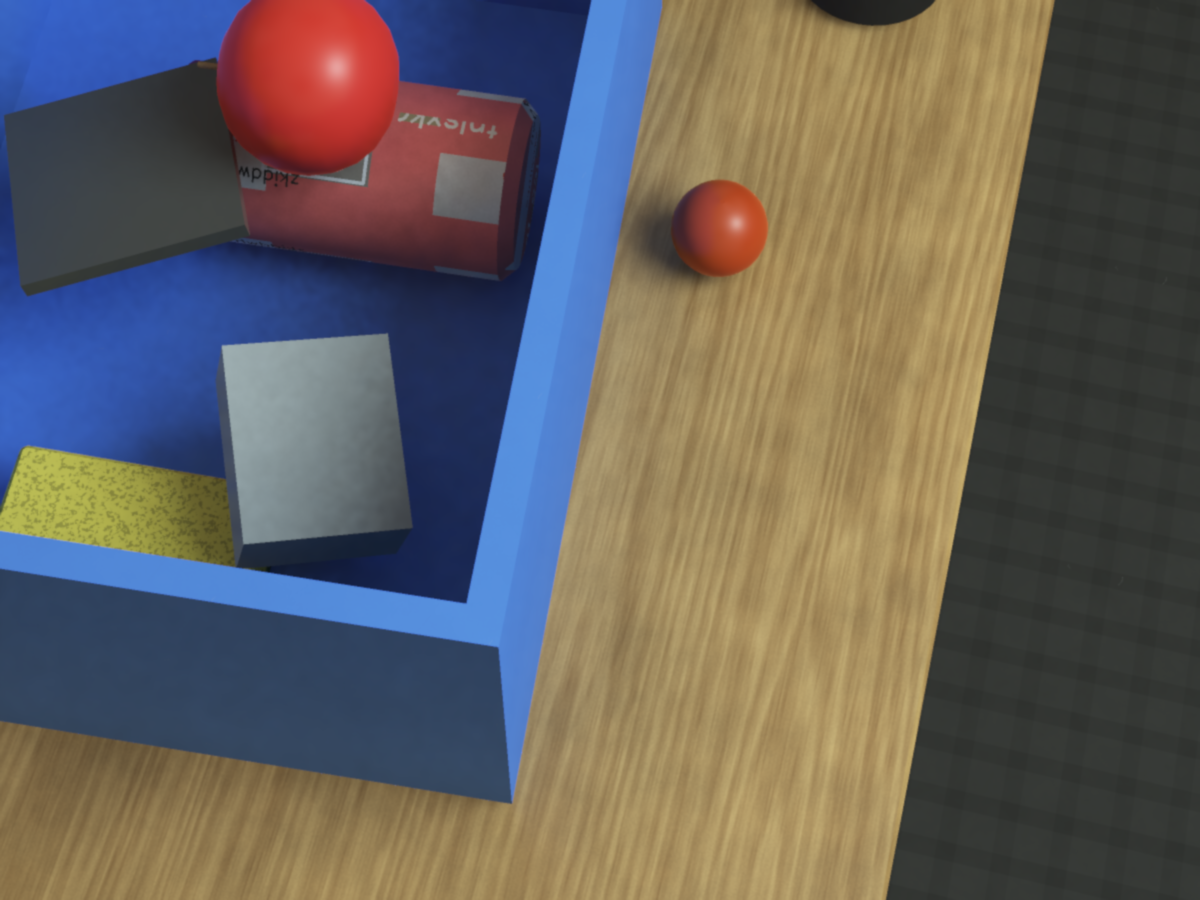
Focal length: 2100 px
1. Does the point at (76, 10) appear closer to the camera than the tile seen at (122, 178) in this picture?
no
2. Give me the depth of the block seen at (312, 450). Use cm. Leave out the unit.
80.3
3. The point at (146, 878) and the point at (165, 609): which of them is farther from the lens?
point at (146, 878)
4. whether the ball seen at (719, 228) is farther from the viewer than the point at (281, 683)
yes
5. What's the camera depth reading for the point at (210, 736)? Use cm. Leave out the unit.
81.7
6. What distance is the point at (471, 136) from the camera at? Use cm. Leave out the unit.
87.5
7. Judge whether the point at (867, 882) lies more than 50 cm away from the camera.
yes
